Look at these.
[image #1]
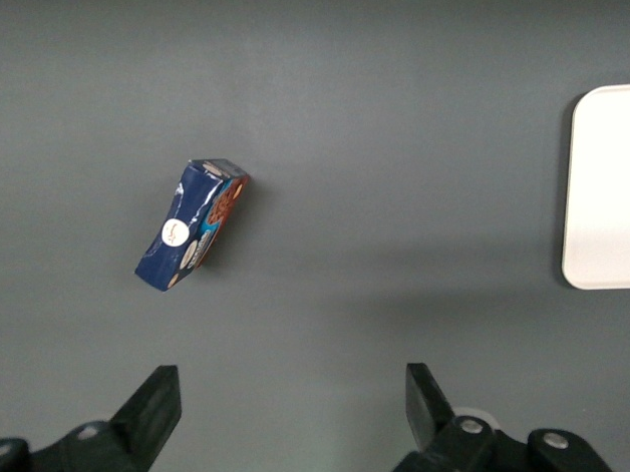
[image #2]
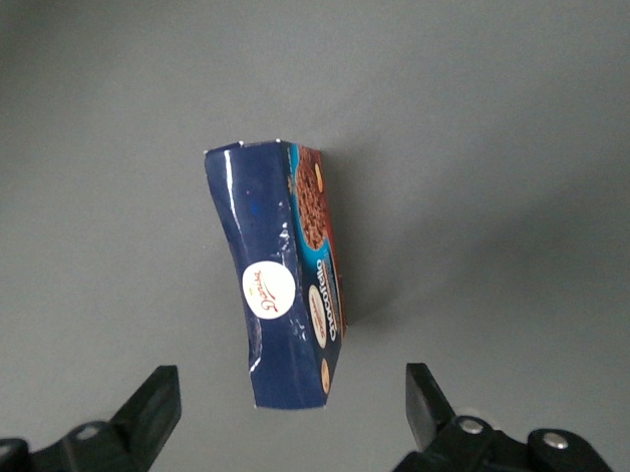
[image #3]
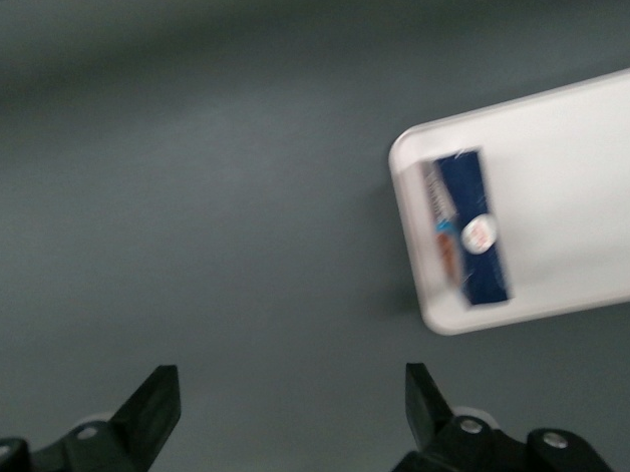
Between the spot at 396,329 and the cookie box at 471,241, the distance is 16.0 centimeters.
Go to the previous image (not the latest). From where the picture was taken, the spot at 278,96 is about 28.7 centimeters away.
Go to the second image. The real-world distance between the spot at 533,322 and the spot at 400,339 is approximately 10.0 centimeters.
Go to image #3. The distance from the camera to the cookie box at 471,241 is 35.7 centimeters.
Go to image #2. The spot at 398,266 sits 29.7 centimeters from the camera.
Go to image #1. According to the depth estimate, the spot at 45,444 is 52.7 centimeters from the camera.
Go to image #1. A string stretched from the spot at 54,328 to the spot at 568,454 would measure 56.5 centimeters.
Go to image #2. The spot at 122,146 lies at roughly 31.6 centimeters from the camera.
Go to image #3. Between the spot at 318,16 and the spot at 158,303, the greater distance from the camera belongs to the spot at 158,303.
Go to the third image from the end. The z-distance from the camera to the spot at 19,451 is 9.9 centimeters.
